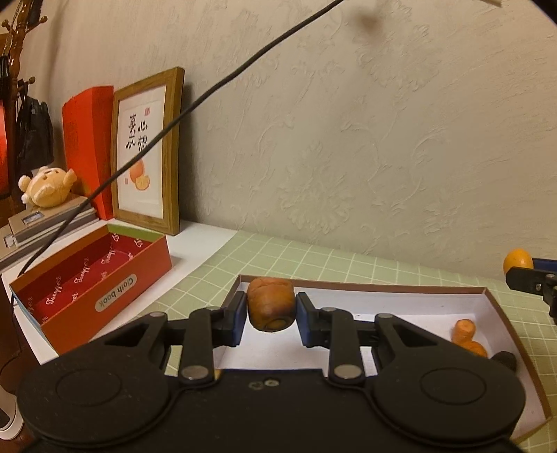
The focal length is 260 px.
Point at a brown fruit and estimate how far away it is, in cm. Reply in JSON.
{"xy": [271, 304], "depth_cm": 14.0}
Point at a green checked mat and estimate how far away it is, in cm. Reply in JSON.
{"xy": [313, 258], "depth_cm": 41.3}
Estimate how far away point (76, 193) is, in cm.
63.1
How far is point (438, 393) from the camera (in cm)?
4.5
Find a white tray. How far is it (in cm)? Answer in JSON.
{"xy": [487, 296], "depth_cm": 24.3}
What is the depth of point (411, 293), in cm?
27.7
